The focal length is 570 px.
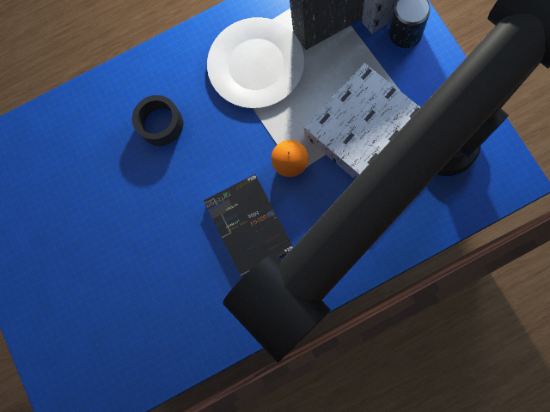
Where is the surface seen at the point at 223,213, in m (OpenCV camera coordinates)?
(-0.108, 0.016, 1.211)

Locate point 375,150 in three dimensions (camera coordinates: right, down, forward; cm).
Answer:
(20.6, -11.4, 116.7)

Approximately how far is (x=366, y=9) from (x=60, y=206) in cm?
79.7

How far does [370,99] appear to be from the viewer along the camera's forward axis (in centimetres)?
119.0

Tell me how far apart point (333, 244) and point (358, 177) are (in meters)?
0.102

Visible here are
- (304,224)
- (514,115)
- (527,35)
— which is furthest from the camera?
(514,115)

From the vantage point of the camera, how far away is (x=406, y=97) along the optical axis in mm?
1184

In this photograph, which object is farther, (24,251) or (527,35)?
(24,251)

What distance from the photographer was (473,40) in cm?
207.2

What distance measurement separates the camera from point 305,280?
757mm

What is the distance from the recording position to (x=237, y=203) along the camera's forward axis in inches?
47.74

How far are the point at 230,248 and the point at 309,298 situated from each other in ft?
1.490

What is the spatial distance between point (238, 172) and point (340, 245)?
537 mm

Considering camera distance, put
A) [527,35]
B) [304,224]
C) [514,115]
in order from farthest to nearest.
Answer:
1. [514,115]
2. [304,224]
3. [527,35]

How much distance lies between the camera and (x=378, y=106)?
46.66 inches

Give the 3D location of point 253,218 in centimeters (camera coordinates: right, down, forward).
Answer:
(-4.4, 2.6, 120.3)

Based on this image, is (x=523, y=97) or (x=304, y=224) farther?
(x=523, y=97)

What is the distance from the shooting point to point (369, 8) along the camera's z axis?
1209mm

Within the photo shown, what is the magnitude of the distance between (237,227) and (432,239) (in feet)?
1.343

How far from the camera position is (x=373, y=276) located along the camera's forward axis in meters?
1.178

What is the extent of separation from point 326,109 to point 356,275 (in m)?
0.354

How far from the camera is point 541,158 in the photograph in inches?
77.20

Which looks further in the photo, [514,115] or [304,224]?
[514,115]
